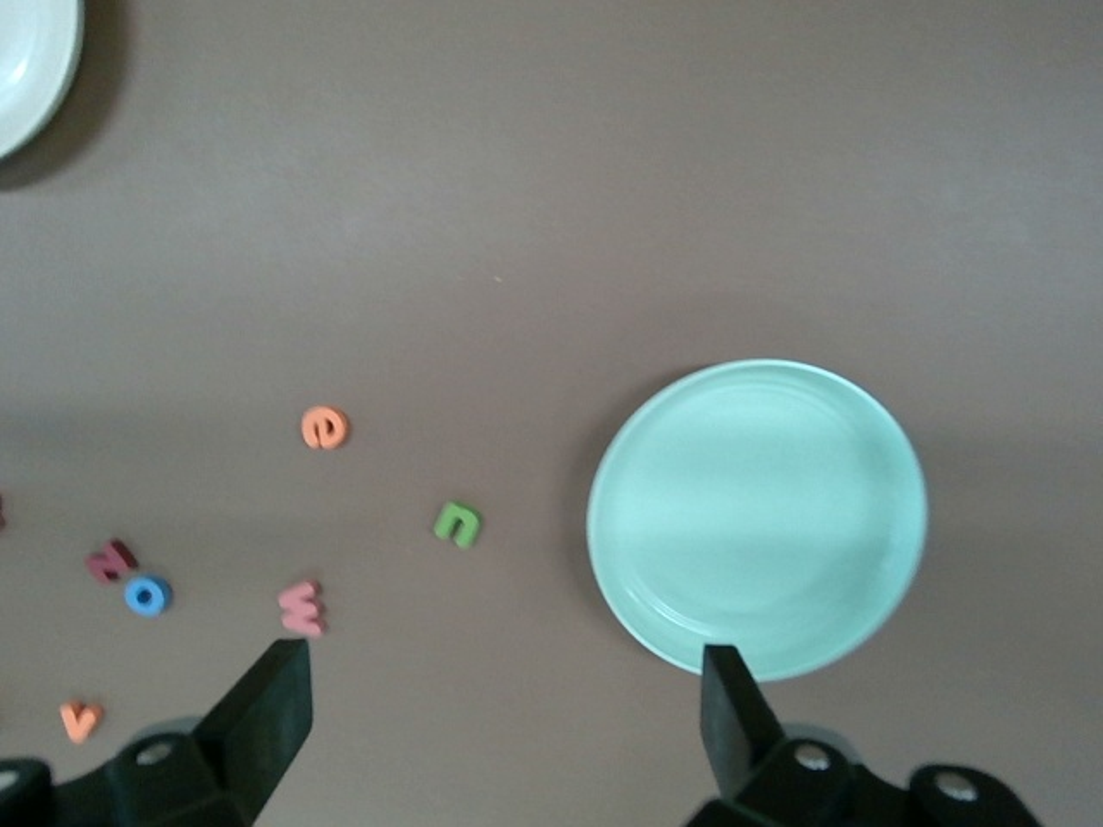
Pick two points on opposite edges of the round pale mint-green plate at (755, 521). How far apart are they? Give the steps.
Real size ≈ 19.8 cm
Edge pixels: (590, 497), (923, 539)
Apparent size = √((923 - 590)² + (539 - 497)²) = 336 px
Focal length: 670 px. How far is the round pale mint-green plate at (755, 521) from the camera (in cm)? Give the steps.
Distance = focal length · real size / apparent size = 670 · 19.8 / 336 = 39.5 cm
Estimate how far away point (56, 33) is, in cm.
35.9
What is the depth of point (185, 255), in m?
0.39
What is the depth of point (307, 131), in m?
0.38
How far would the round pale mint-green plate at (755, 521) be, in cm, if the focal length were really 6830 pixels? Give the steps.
Distance = focal length · real size / apparent size = 6830 · 19.8 / 336 = 402.5 cm
